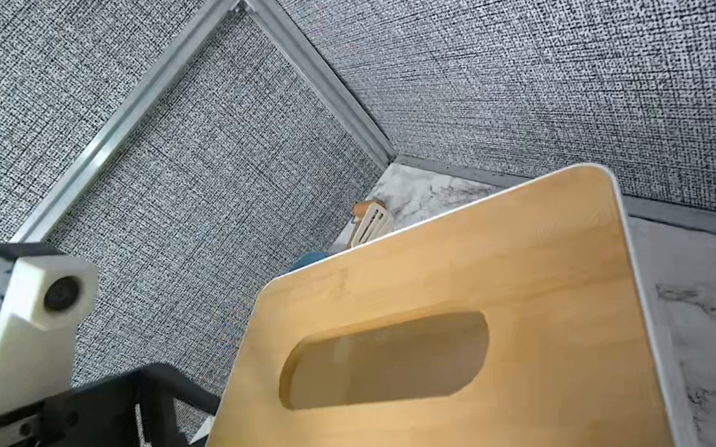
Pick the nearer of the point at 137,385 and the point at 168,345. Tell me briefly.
The point at 137,385, I think.

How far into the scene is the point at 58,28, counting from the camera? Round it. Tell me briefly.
Somewhere near 62 cm.

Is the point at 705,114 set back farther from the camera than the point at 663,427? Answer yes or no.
Yes

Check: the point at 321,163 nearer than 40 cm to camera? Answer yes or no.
No

